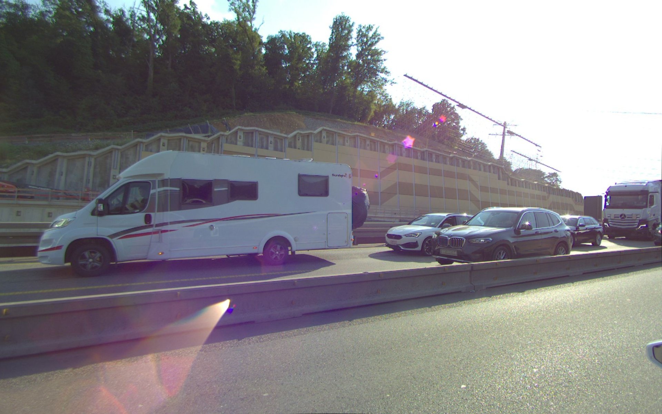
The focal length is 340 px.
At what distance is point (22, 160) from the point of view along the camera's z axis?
36769mm

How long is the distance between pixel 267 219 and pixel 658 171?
28282mm

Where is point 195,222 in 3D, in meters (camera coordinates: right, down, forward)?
(-3.23, 0.29, 7.92)

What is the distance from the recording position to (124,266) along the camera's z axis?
7.92 metres

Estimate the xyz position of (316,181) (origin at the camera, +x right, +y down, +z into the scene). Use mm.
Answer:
(-495, -768, 9606)

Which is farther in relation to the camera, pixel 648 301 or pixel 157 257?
pixel 157 257

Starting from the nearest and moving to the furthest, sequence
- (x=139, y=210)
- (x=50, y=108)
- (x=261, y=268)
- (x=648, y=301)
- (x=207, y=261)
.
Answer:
(x=648, y=301) < (x=139, y=210) < (x=261, y=268) < (x=207, y=261) < (x=50, y=108)

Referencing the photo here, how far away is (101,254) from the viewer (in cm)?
714

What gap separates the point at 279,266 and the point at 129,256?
129 inches

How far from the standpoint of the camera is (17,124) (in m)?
54.3

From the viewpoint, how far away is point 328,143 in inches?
2321

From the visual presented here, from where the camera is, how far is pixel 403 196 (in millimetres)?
68423

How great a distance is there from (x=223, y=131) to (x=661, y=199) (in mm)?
46630

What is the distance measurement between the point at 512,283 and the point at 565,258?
2655 mm

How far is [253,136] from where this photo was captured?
51020 mm

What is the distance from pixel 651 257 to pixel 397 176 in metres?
57.1

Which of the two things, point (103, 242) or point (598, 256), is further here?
point (598, 256)

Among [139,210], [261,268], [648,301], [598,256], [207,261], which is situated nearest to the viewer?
[648,301]

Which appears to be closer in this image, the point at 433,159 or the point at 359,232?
the point at 359,232

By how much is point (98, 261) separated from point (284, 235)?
13.5 feet

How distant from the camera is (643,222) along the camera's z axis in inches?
864

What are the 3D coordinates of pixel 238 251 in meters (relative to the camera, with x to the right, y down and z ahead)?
(-2.36, 1.00, 8.41)

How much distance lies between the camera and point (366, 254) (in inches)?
427
